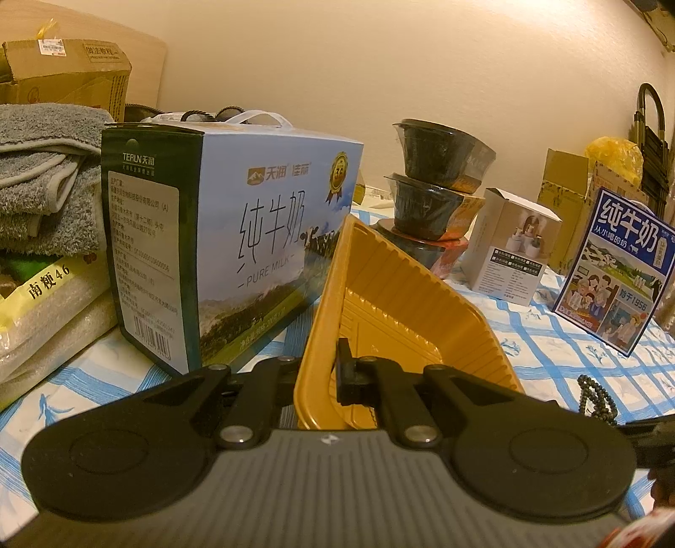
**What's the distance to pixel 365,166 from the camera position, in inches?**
about 47.6 in

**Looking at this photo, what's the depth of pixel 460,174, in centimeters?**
about 41.6 cm

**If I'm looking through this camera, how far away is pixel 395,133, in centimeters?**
about 115.1 cm

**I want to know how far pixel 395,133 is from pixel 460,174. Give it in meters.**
about 0.837 m

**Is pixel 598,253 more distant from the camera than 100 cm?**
no

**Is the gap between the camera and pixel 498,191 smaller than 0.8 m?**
yes

